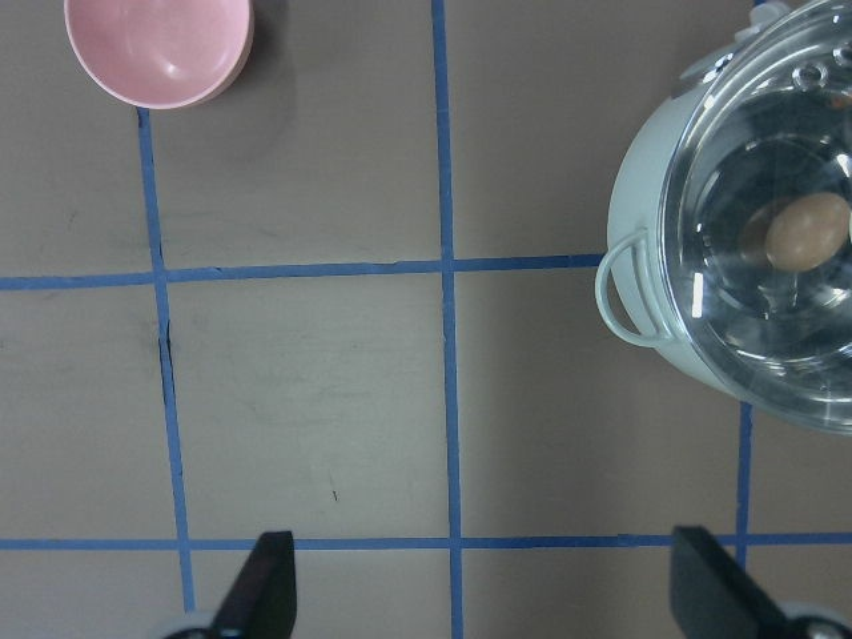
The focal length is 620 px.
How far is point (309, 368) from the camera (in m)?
0.52
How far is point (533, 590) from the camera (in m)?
0.54
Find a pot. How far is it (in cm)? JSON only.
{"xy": [728, 258], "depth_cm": 44.1}
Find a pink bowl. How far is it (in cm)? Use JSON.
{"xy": [161, 53], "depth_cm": 48.7}
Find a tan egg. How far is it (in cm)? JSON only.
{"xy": [808, 232], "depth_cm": 42.2}
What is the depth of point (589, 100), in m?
0.48
